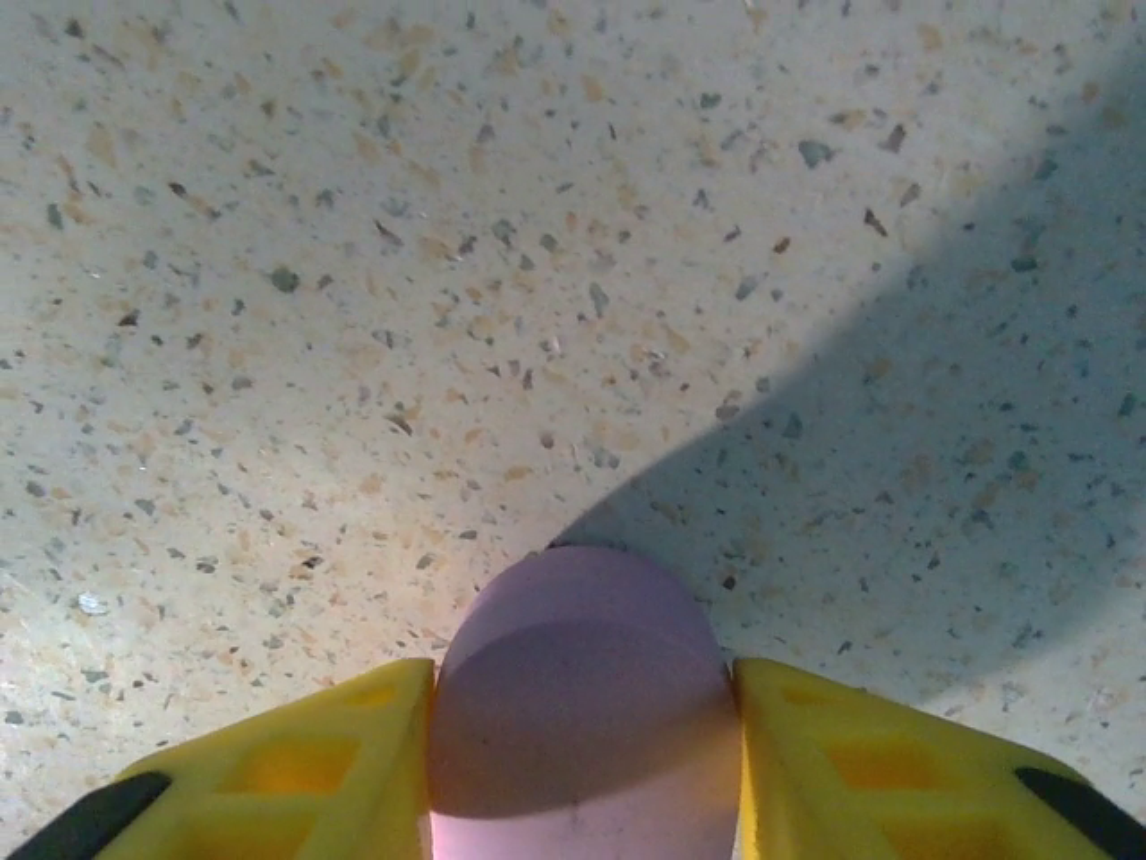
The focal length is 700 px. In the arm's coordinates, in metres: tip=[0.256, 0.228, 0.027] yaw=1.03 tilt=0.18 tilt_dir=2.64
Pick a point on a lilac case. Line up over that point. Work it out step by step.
Lilac case: pixel (582, 690)
Where the gripper would land: (586, 697)
Error right in the picture ~ 0.000 m
Error up in the picture ~ 0.008 m
Picture right, in the arm's axes = (cos(yaw), sin(yaw)) = (cos(1.03), sin(1.03)) = (0.515, 0.857)
Picture up, in the arm's axes = (-sin(yaw), cos(yaw)) = (-0.857, 0.515)
Move = error right * picture right + error up * picture up = 0.000 * (0.515, 0.857) + 0.008 * (-0.857, 0.515) = (-0.007, 0.004) m
Goal = tip + move = (0.256, 0.228) + (-0.007, 0.004) = (0.249, 0.232) m
Distance to move = sqrt((-0.007)**2 + 0.004**2) = 0.008 m
Lined up before the move (within 0.02 m)? 0.008 < 0.02, so yes
